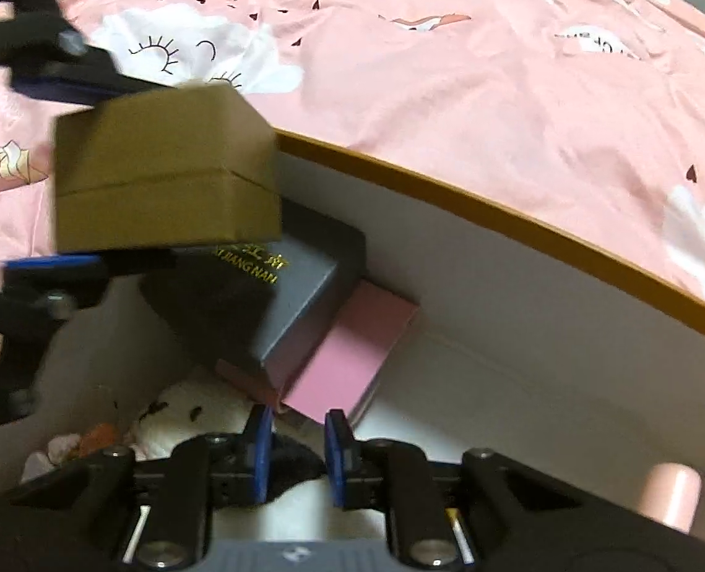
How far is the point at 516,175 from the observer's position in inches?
10.07

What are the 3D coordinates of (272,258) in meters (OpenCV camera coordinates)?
(-0.033, -0.012, 0.194)

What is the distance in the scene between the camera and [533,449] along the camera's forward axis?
7.99 inches

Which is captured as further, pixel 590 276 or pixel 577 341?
pixel 577 341

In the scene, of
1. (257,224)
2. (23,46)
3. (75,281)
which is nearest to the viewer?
(23,46)

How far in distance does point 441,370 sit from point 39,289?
18.6 centimetres

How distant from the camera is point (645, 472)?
186 millimetres

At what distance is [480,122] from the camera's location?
0.908 feet

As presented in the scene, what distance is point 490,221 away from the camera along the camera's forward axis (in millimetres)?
147

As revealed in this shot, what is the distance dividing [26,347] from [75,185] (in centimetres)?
4.8

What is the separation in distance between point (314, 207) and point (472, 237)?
7.5cm

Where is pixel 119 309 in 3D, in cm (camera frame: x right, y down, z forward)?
(-10.1, 1.0, 18.4)

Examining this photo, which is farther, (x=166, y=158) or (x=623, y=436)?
(x=623, y=436)

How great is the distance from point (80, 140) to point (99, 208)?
23mm

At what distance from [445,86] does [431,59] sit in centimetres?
5.4

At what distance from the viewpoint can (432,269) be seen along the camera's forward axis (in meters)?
0.193

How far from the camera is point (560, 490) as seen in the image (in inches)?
2.95

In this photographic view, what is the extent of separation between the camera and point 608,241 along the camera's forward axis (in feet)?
0.776

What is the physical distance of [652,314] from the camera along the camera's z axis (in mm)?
130

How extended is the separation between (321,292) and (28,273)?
0.117 m

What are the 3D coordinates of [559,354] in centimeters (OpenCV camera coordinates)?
(9.0, 2.8, 18.6)

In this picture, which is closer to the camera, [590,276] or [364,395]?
[590,276]

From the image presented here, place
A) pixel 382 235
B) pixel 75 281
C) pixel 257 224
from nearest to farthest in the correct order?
pixel 75 281 < pixel 257 224 < pixel 382 235
